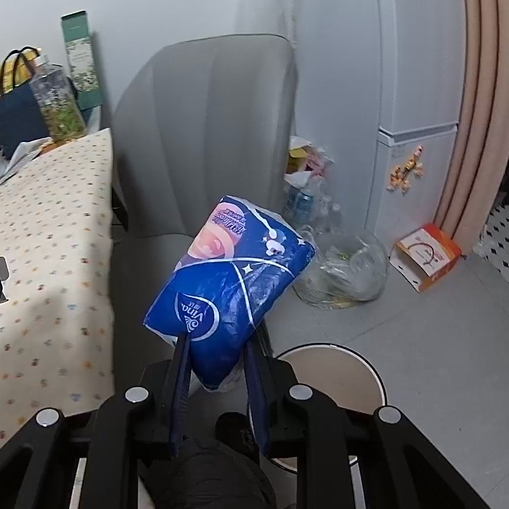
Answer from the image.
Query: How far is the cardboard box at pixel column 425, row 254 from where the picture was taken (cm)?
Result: Around 95.6cm.
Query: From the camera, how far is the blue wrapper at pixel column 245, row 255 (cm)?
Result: Around 11.8cm.
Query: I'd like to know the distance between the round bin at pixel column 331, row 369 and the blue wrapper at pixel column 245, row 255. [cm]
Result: Around 53.0cm.
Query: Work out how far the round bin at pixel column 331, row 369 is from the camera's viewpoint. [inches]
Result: Around 21.4in.
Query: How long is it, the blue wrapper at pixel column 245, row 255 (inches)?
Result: Around 2.4in.
